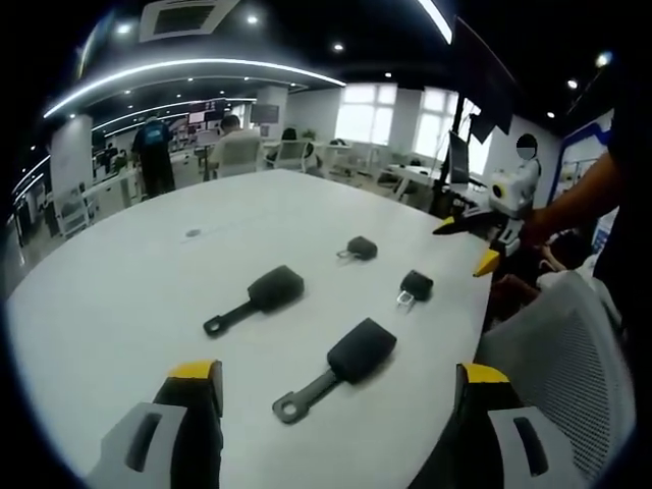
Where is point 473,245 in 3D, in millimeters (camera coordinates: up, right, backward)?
(53, 421, -566)

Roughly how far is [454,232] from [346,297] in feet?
0.743

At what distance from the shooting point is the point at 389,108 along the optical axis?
3626 mm

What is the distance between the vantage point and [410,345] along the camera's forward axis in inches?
10.21

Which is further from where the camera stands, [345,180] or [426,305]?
[345,180]

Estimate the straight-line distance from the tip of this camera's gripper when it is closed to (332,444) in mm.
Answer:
118

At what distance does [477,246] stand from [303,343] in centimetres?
59.4

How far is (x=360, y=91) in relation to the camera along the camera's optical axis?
3808 mm

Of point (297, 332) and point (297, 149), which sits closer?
point (297, 332)

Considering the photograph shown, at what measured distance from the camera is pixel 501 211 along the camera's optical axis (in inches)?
11.24

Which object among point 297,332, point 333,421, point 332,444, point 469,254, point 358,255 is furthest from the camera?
point 469,254

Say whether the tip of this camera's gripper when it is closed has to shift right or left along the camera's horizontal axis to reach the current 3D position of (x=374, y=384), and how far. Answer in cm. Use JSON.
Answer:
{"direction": "right", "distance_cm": 3.9}

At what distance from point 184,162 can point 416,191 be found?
3.076m

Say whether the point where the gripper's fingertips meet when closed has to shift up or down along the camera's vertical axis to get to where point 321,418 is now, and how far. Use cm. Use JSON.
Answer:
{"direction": "down", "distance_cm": 9.5}

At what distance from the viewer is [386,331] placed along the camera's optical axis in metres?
0.240

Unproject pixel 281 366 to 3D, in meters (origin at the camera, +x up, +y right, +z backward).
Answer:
(-0.117, -0.061, -0.218)

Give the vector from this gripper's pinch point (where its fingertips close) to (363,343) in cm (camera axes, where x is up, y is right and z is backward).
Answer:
(-3.1, 2.6, -10.9)

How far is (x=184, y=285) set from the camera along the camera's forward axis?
0.296 m

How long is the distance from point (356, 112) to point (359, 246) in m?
5.030

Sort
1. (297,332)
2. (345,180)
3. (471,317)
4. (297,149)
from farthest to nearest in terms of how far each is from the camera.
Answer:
(345,180), (297,149), (471,317), (297,332)

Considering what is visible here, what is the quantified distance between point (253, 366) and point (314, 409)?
0.274 feet

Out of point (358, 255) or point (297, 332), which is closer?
point (297, 332)

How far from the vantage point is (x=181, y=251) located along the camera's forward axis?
0.376 metres

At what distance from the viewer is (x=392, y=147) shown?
3866mm

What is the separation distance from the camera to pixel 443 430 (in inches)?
6.21

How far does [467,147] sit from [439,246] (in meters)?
0.655

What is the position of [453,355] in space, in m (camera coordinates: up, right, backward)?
(-0.129, 0.163, -0.246)
